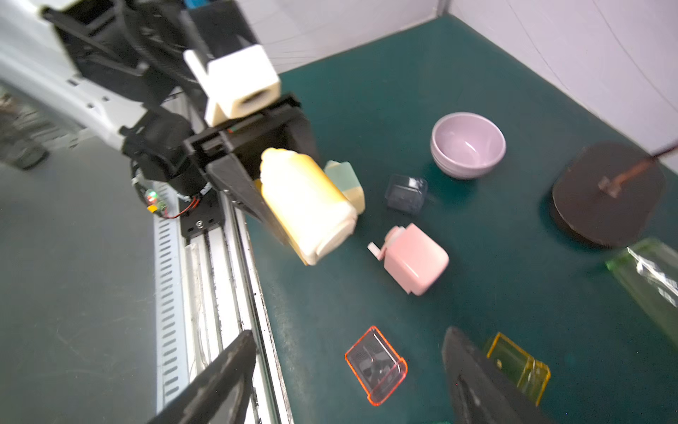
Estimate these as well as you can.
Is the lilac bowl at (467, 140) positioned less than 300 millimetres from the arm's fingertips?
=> Nope
